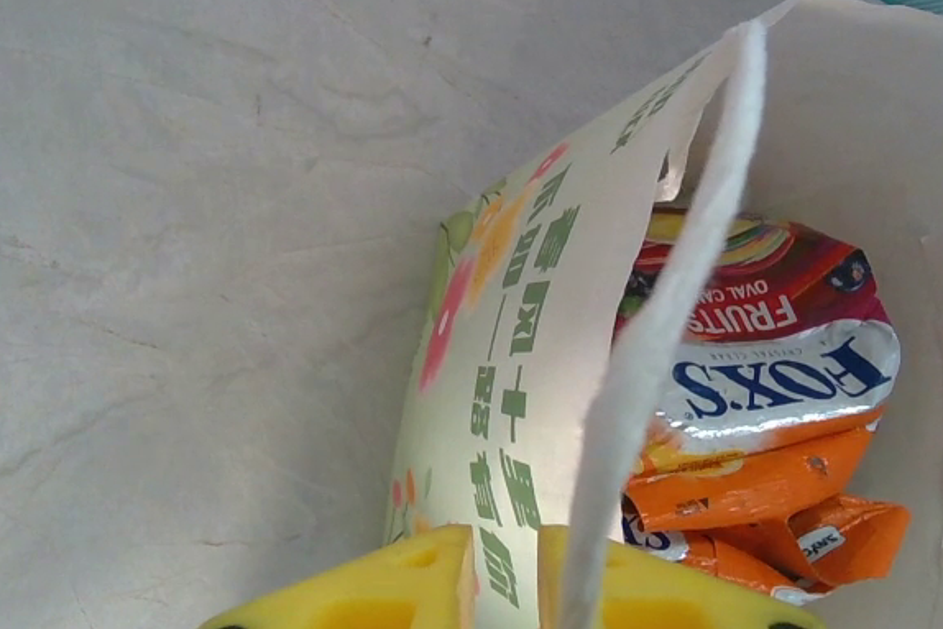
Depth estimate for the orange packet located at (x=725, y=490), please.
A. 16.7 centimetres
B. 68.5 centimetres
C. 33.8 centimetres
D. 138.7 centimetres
A. 16.7 centimetres
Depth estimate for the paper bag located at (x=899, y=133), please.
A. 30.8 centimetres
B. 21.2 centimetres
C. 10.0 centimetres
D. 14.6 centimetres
B. 21.2 centimetres
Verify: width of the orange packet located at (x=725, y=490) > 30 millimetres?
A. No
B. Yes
A. No
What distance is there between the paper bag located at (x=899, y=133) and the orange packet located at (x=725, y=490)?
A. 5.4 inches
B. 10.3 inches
A. 5.4 inches
